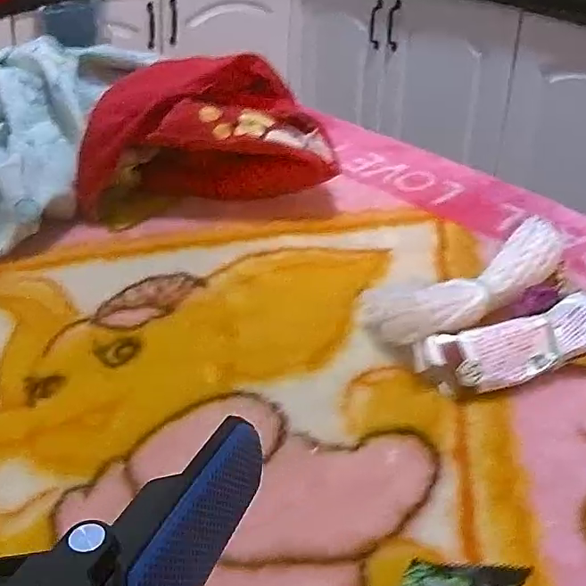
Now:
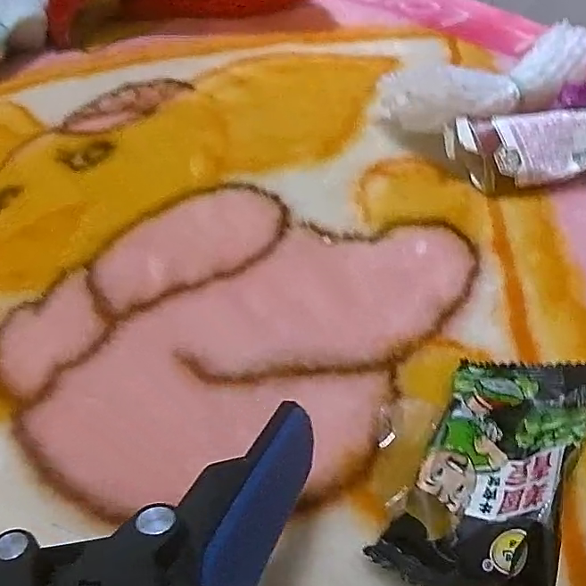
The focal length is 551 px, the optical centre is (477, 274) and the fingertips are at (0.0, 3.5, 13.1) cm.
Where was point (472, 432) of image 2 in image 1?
out of view
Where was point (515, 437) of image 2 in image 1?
out of view
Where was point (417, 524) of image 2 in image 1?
out of view
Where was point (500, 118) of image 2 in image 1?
[465, 332]
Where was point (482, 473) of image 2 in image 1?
out of view
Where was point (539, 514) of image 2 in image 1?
out of view
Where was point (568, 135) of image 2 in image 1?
[527, 341]
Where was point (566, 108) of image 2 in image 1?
[527, 314]
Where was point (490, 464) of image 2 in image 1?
out of view
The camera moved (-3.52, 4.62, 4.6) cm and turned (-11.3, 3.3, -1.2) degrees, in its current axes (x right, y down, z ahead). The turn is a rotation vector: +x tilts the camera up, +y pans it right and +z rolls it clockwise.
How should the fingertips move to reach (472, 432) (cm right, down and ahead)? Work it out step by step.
In image 1: out of view, so can't triangulate
Estimated depth ≈ 14.2 cm
Right of the camera = (x − centre x) × depth / focal length = (472 − 477) × 14.2 / 551 = -0.1 cm
Down from the camera = (y − centre y) × depth / focal length = (432 − 274) × 14.2 / 551 = 4.1 cm
From the fingertips = (right, down, depth) − fingertips = (-0.1, 4.1, 14.2) − (0.0, 3.5, 13.1) = (-0.1, 0.6, 1.1) cm
Between the fingers? maybe
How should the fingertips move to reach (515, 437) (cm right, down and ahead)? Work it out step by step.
In image 1: out of view, so can't triangulate
Estimated depth ≈ 14.5 cm
Right of the camera = (x − centre x) × depth / focal length = (515 − 477) × 14.5 / 551 = 1.0 cm
Down from the camera = (y − centre y) × depth / focal length = (437 − 274) × 14.5 / 551 = 4.3 cm
From the fingertips = (right, down, depth) − fingertips = (1.0, 4.3, 14.5) − (0.0, 3.5, 13.1) = (1.0, 0.8, 1.4) cm
Between the fingers? maybe
